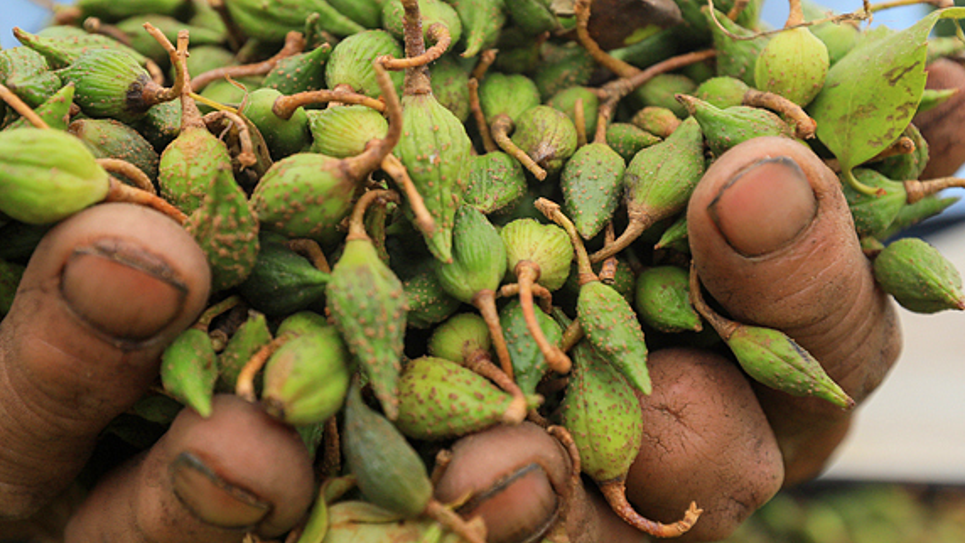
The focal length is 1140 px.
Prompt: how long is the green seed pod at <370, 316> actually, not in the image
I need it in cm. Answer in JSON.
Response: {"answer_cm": 2.2}

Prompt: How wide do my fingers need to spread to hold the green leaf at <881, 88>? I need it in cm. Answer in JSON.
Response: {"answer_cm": 1.2}

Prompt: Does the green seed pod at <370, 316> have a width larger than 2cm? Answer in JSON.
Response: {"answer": false}

